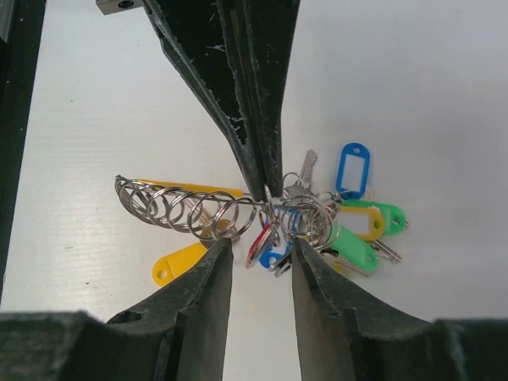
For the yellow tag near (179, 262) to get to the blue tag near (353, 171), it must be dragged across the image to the right.
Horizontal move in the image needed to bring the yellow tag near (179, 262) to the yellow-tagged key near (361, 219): right.
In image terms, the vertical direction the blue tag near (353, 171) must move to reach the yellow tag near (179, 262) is down.
